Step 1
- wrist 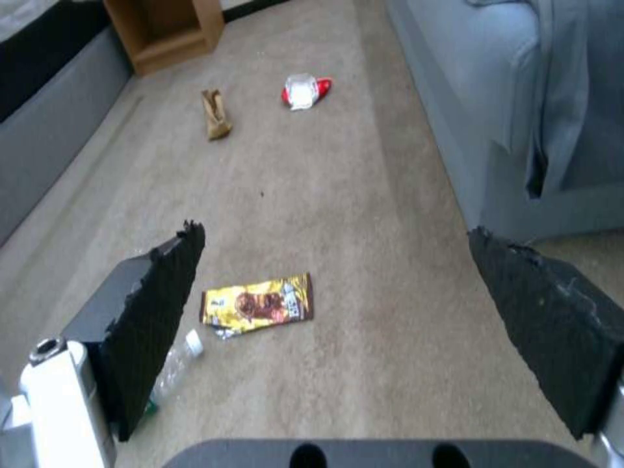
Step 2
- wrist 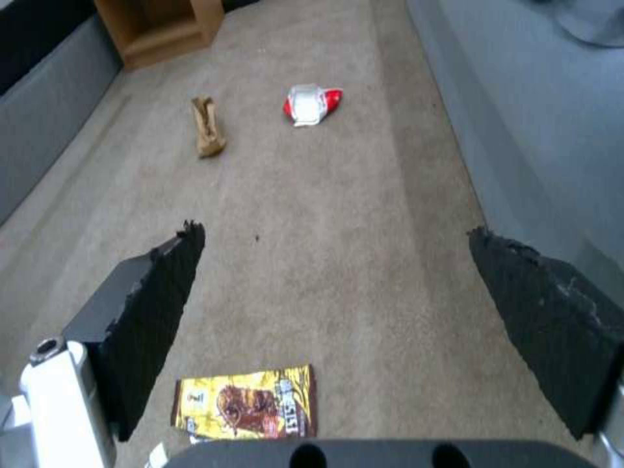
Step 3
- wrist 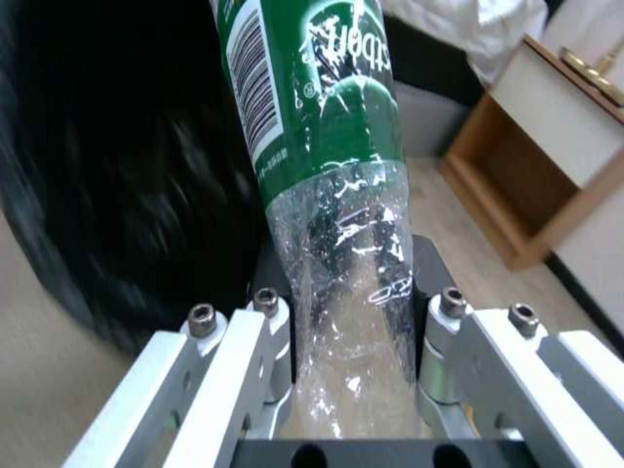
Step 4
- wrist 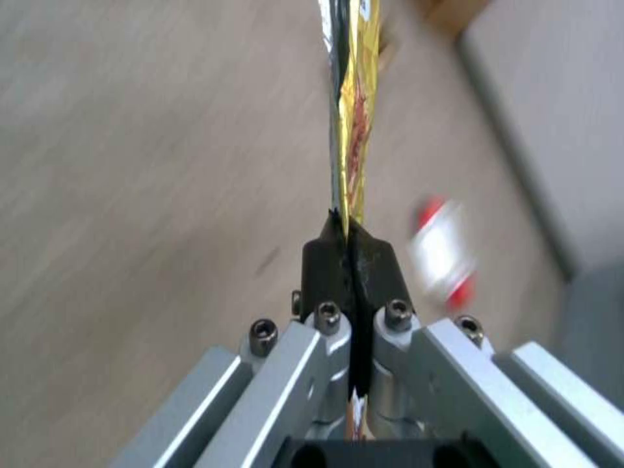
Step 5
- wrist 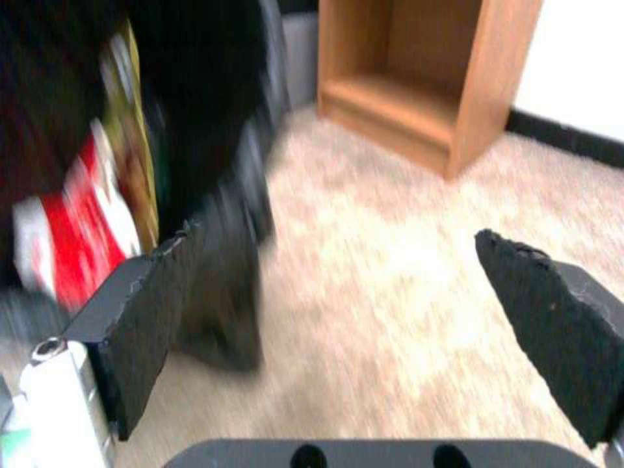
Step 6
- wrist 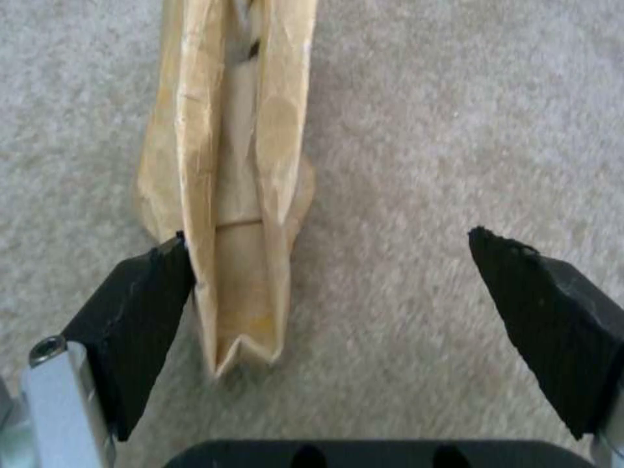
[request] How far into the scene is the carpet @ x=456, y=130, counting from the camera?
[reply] 19.0 centimetres
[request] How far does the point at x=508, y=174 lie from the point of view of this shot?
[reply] 17.9 centimetres
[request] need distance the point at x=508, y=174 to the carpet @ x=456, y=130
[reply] 3.5 centimetres
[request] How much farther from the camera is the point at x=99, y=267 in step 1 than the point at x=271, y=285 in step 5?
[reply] 31.3 centimetres
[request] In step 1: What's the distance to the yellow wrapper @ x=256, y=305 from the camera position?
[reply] 57.9 centimetres
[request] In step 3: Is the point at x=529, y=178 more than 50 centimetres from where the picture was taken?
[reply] Yes
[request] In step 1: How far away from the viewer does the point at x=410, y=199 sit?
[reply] 64.4 centimetres
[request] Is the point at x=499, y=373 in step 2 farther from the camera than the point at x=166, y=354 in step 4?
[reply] Yes
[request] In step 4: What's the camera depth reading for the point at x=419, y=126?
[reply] 70.1 centimetres
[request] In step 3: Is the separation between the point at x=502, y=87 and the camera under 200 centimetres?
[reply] Yes
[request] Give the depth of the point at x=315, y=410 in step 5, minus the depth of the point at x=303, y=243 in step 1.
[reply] -30.8 centimetres
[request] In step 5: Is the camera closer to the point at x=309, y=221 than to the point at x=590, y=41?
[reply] Yes
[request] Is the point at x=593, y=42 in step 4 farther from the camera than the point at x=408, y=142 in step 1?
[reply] Yes
